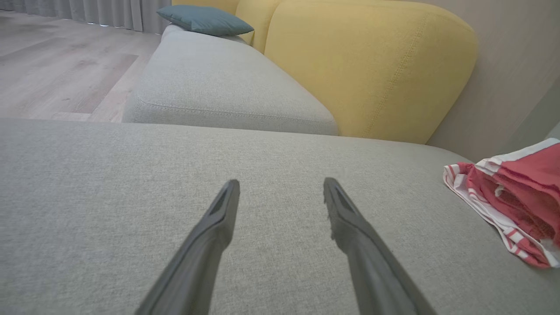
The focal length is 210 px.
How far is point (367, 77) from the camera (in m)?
0.60
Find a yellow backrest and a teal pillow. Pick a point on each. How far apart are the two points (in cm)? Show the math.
Yellow backrest: pixel (379, 55), depth ≈ 56.2 cm
Teal pillow: pixel (204, 20), depth ≈ 130.2 cm
Offset across the image ≈ 95.6 cm
Depth offset = 130.2 − 56.2 = 74.0 cm
Total distance = √(offset across the image² + depth offset²) = √(95.6² + 74.0²) = 120.9 cm
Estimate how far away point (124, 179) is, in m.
0.20
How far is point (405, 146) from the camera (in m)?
0.49
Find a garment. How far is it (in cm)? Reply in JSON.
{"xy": [508, 185], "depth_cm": 27.8}
